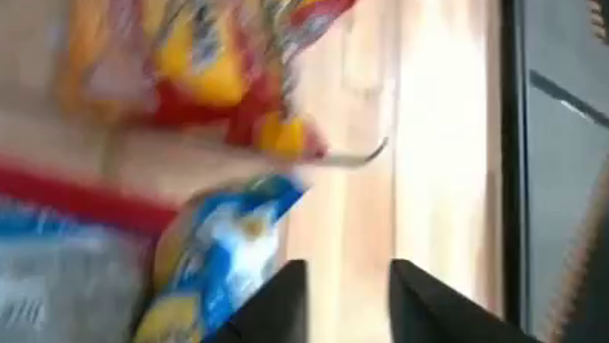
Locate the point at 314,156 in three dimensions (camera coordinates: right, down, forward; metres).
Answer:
(0.005, -0.007, 0.254)

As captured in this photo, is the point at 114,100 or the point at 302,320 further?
the point at 114,100

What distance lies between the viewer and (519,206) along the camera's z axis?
446 millimetres

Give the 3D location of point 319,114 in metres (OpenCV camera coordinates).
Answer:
(0.010, -0.039, 0.351)

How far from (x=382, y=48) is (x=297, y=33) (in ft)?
0.527

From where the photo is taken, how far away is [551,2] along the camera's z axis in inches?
91.65

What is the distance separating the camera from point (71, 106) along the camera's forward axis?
0.256m

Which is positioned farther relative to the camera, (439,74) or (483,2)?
(483,2)

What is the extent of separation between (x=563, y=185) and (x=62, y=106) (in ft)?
7.424

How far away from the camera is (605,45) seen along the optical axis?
2570mm

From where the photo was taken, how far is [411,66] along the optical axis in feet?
1.361

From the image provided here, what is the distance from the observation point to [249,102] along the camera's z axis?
0.720ft

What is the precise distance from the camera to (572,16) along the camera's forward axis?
2426 millimetres

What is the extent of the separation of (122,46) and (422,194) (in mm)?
256

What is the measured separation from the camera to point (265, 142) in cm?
23.1

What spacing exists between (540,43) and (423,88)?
2.090 m

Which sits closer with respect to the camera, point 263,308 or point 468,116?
point 263,308
